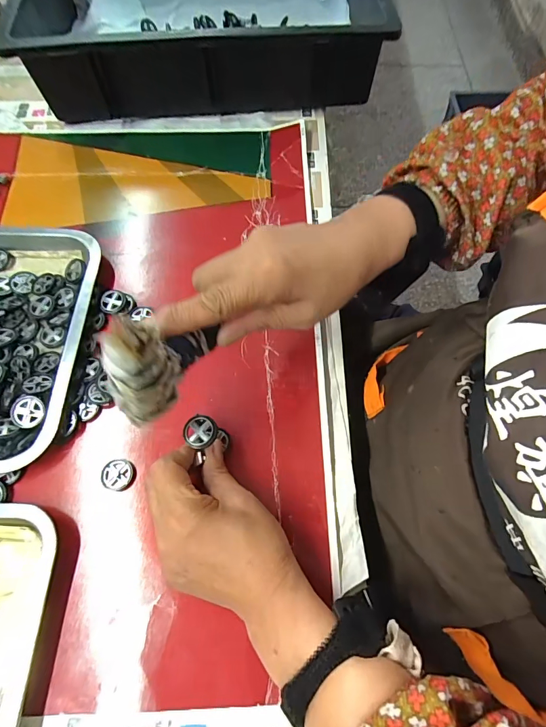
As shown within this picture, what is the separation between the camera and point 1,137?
20.42 inches

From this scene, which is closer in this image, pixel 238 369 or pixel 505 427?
pixel 505 427

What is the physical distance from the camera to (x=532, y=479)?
189 mm

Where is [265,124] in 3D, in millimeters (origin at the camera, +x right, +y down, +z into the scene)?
(-8, -309, 514)

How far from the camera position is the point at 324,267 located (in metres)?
0.260

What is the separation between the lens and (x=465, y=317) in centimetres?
36.4

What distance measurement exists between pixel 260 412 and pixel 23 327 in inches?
10.15

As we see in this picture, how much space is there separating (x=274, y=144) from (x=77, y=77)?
0.231 metres

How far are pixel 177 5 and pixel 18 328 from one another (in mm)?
536

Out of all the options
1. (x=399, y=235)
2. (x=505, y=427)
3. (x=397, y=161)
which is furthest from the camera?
(x=397, y=161)

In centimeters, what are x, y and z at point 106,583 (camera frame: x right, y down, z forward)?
(-13.3, 17.8, 30.6)

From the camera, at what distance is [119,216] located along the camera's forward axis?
1.549 feet

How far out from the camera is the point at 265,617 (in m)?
0.236

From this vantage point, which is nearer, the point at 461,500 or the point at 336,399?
the point at 461,500

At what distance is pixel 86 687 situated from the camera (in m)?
0.277

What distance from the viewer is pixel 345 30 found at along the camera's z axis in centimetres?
42.8

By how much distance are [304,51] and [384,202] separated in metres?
0.279

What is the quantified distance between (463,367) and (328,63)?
39.3 cm

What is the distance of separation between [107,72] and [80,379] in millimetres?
358

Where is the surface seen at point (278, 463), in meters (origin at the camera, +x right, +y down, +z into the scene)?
(0.006, 0.091, 0.339)

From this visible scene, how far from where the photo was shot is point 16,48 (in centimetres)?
43.9

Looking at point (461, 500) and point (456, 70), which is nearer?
point (461, 500)

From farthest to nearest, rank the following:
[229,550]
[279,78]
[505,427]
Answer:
[279,78]
[229,550]
[505,427]
